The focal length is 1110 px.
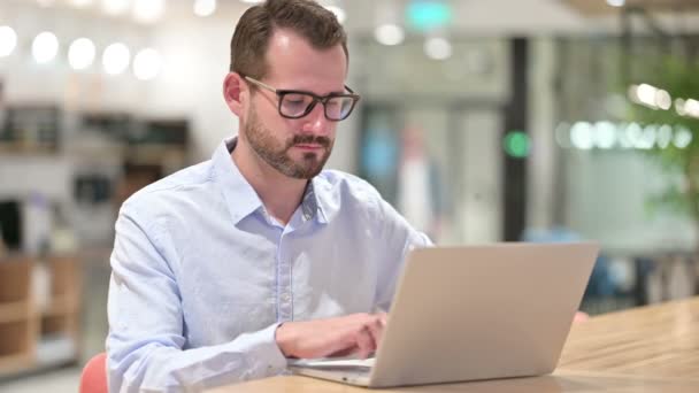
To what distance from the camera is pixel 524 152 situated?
39.1 feet

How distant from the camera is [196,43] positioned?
41.6 feet

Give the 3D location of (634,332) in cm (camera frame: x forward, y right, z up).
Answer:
(236, 61, -29)

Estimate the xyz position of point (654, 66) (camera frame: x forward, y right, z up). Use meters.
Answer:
(7.51, 2.07, 0.88)

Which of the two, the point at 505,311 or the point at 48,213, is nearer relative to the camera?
the point at 505,311

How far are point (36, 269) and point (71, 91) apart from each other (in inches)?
122

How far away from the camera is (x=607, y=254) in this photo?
1133 cm

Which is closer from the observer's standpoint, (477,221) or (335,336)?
(335,336)

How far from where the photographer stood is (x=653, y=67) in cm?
745

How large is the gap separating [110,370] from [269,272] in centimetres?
36

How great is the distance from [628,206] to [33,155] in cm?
621

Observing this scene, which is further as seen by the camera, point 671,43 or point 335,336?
point 671,43

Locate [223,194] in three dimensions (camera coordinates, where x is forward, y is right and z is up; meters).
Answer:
(2.08, -0.24, 0.00)

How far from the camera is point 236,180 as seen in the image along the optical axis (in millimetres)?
2072

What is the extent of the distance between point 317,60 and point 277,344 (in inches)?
21.5

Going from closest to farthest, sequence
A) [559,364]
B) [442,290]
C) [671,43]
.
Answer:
[442,290] → [559,364] → [671,43]

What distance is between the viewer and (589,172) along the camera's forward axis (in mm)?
11734

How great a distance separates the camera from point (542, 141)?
1184 cm

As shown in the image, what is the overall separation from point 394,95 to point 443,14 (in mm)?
1143

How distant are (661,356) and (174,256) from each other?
91 cm

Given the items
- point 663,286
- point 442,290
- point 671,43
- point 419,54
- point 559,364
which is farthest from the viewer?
point 419,54

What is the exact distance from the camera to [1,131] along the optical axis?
324 inches

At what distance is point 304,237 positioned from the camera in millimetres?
2113
